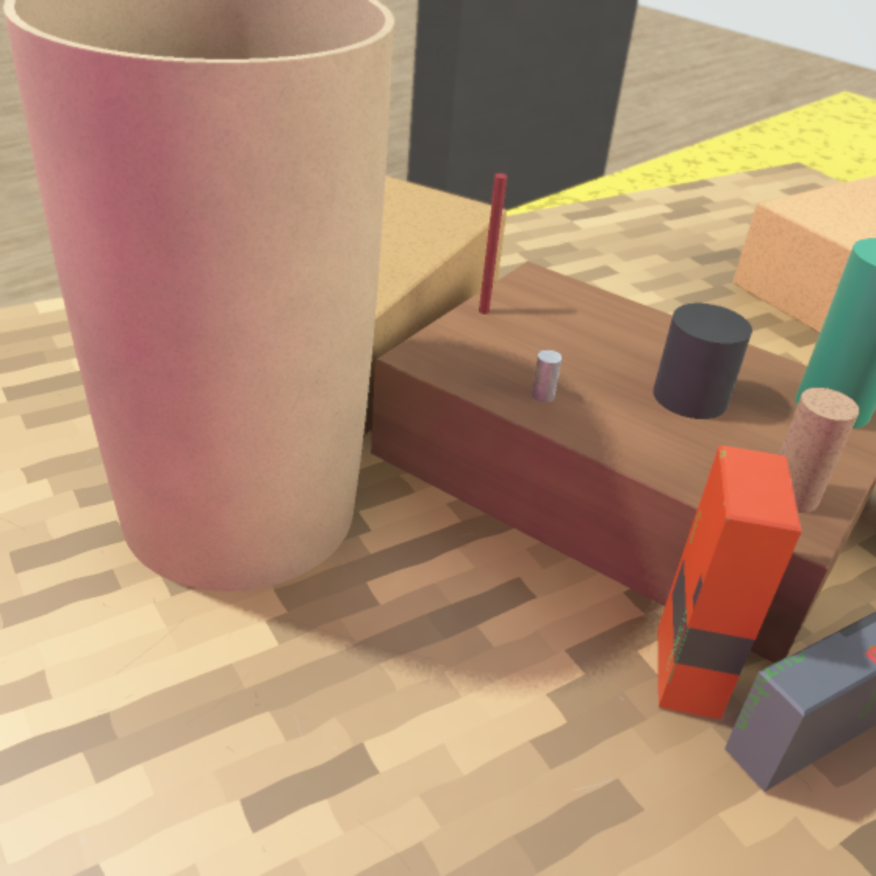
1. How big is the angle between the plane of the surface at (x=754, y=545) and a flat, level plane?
90°.
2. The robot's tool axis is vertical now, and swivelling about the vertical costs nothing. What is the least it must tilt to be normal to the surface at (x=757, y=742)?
90°.
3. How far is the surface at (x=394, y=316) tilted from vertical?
0°.
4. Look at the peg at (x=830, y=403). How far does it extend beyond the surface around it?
3.4 centimeters.
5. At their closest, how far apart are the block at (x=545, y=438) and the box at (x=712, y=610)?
0.4 centimeters.
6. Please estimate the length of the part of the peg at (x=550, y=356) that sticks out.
1.6 centimeters.
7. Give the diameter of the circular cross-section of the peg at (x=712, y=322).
2.6 centimeters.
